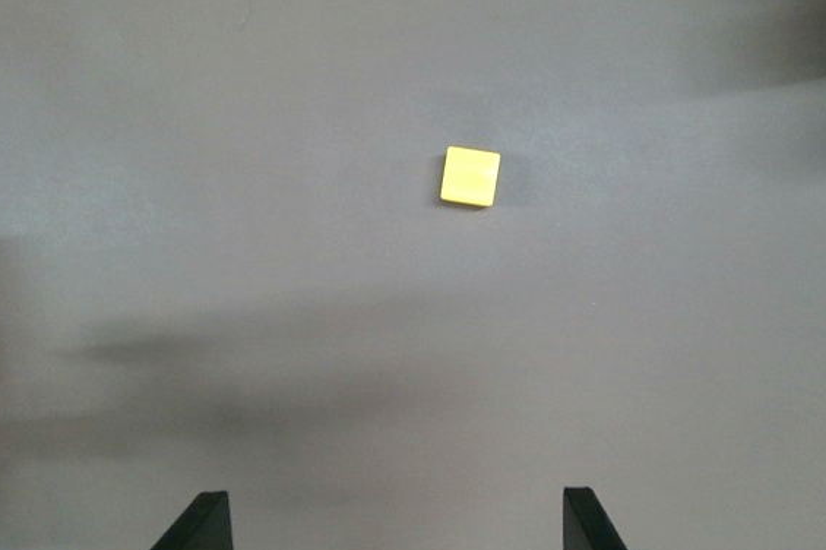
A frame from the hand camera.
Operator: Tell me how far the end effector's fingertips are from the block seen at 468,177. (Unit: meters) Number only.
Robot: 0.402
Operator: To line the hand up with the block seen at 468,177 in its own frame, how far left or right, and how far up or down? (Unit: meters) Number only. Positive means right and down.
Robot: [0.046, -0.124]
